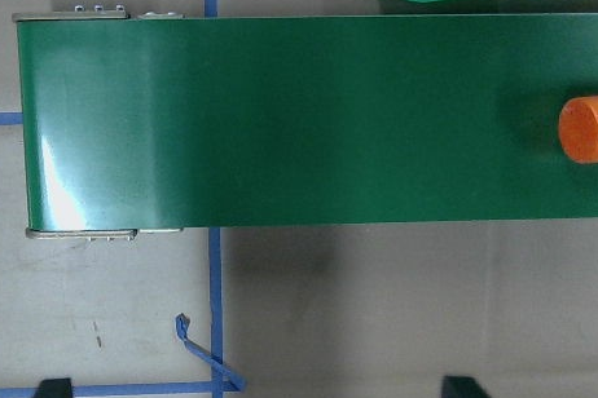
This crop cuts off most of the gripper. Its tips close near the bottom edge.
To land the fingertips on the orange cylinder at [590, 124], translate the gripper 0.247 meters to the right, 0.061 meters up and 0.257 meters forward.
